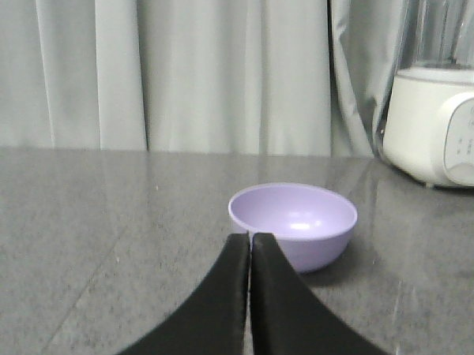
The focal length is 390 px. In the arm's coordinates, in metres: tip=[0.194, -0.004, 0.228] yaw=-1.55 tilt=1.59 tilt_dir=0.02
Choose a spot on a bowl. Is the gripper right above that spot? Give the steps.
Bowl: at (294, 221)
Going straight down, the gripper lands: below the picture
Offset right in the picture ≈ 0.056 m
Offset up in the picture ≈ 0.310 m
Picture right, in the arm's axes = (cos(yaw), sin(yaw)) = (cos(-1.55), sin(-1.55)) = (0.021, -1.000)
Picture up, in the arm's axes = (-sin(yaw), cos(yaw)) = (1.000, 0.021)
Move = offset right * picture right + offset up * picture up = 0.056 * (0.021, -1.000) + 0.310 * (1.000, 0.021) = (0.311, -0.049) m
New position = tip + move = (0.194, -0.004) + (0.311, -0.049) = (0.505, -0.053) m
Distance to move = sqrt(0.311^2 + (-0.049)^2) = 0.315 m
Lined up (within 0.02 m)? 0.315 >= 0.02, so no
